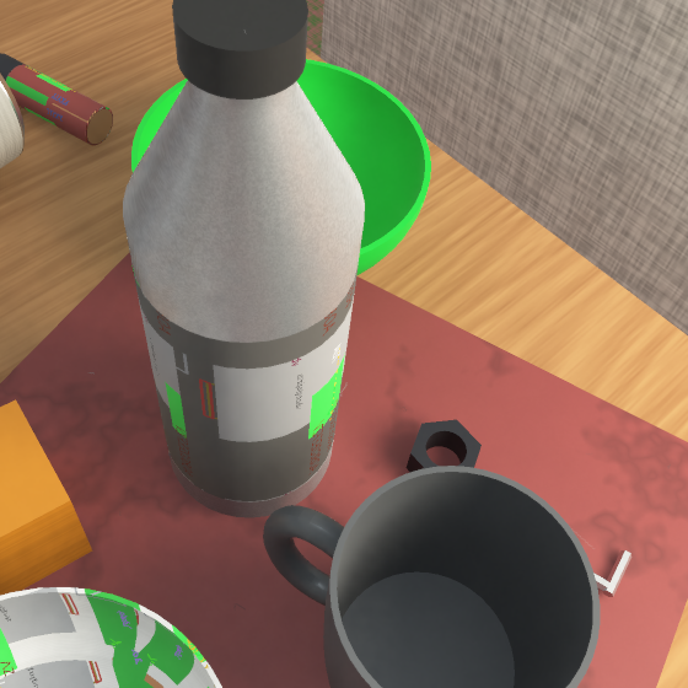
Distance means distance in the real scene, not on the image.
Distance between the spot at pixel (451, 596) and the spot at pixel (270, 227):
175 millimeters
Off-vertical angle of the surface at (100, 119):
1°
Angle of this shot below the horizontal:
55°
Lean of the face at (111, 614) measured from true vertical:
10°
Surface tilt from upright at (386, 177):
38°
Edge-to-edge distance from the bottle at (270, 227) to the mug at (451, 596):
21 millimeters
